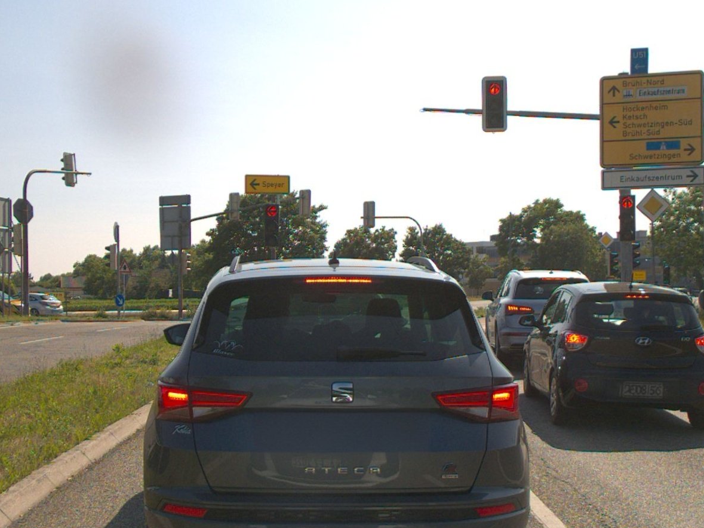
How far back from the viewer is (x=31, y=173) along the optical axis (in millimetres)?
36516

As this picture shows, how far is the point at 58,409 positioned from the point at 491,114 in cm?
1778

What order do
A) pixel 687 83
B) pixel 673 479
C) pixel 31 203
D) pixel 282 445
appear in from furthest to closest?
1. pixel 31 203
2. pixel 687 83
3. pixel 673 479
4. pixel 282 445

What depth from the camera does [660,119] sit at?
24732 mm

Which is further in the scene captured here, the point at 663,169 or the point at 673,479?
the point at 663,169

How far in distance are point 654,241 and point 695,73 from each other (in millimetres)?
47372

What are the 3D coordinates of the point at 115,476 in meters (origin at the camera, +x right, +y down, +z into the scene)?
(-1.81, 1.55, 7.27)

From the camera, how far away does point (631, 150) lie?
81.7ft

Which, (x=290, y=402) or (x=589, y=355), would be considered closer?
(x=290, y=402)

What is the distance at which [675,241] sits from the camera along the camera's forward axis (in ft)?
221

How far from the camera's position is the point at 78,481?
7.15 meters

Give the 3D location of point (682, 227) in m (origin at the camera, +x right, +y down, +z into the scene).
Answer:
(22.32, -2.32, 66.50)

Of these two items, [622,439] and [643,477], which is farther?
[622,439]

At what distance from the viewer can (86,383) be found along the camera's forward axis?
1201cm

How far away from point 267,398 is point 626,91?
2276 cm

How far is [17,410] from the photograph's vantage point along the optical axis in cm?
968

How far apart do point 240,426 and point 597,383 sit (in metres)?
6.61

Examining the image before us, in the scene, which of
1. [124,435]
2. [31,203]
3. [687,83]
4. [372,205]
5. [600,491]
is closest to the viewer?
[600,491]

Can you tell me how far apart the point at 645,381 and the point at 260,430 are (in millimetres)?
6975

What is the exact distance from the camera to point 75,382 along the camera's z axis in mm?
12253

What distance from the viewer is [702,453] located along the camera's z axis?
866cm

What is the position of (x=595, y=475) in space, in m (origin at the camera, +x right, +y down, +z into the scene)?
(1.89, 1.57, 7.61)

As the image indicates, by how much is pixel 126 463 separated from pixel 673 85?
2034cm
